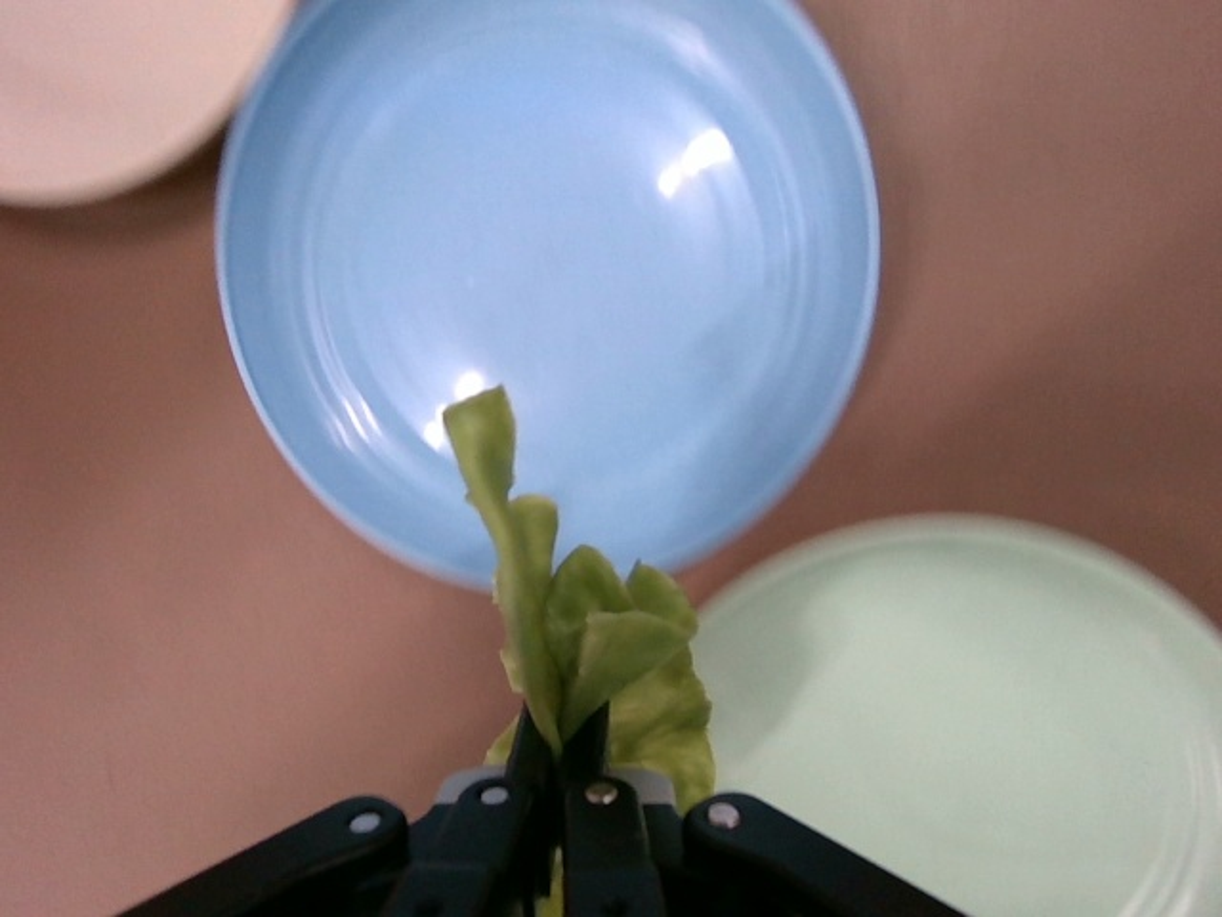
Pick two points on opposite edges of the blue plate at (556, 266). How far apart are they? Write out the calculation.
Actual size ≈ 19.5 cm
Opposite edges: (222, 295), (875, 295)
Size in pixels = 875 − 222 = 653 px
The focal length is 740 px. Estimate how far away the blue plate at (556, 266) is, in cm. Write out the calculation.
Distance from the camera = focal length × actual size / size in pixels = 740 × 19.5 / 653 = 22.1 cm
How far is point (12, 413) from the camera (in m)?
0.276
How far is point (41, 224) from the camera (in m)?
0.263
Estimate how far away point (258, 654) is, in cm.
27.7
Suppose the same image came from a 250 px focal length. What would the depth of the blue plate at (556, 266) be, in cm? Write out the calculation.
Distance from the camera = focal length × actual size / size in pixels = 250 × 19.5 / 653 = 7.5 cm
